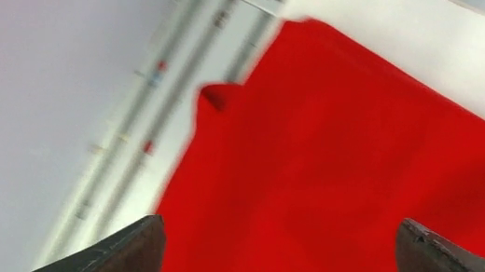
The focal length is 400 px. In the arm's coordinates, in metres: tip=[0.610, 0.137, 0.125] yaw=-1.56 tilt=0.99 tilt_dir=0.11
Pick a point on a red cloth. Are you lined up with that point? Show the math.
Red cloth: pixel (333, 151)
Going straight down, the gripper lands at: (299, 227)
Offset right in the image ≈ 0.021 m
Offset up in the image ≈ 0.045 m
Image right, in the arm's axes = (cos(yaw), sin(yaw)) = (cos(-1.56), sin(-1.56)) = (0.011, -1.000)
Image up, in the arm's axes = (-sin(yaw), cos(yaw)) = (1.000, 0.011)
Move = offset right · image right + offset up · image up = 0.021 · (0.011, -1.000) + 0.045 · (1.000, 0.011) = (0.045, -0.021) m
Goal = tip + move = (0.610, 0.137) + (0.045, -0.021) = (0.655, 0.116) m
Distance to move = √(0.045² + (-0.021)²) = 0.050 m
Lined up (within 0.02 m)? 0.050 ≥ 0.02, so no
